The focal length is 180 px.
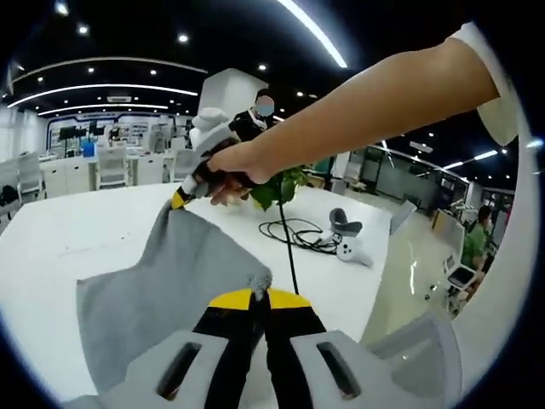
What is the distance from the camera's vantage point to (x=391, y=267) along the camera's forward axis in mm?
2025

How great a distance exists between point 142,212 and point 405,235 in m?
4.465

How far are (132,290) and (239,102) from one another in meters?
3.740

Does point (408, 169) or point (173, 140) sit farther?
point (408, 169)

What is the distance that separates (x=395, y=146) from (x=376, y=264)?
258.53 inches

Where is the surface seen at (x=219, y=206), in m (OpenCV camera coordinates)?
(-0.221, -0.006, 0.814)

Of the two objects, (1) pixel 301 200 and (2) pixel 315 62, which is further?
(2) pixel 315 62

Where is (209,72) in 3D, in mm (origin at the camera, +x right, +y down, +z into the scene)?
(-1327, -3121, 3168)

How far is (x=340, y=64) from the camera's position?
204.6cm

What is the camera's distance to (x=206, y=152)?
0.927 ft

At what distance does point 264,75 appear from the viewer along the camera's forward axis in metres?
3.257

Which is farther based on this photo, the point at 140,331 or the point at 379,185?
the point at 379,185

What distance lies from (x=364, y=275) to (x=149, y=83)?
19.130 feet

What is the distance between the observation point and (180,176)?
102.33 inches

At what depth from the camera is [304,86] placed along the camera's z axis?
138.03 inches

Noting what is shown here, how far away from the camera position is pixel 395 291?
156.3cm

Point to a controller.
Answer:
[347, 240]

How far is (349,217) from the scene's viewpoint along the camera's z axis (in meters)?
1.010
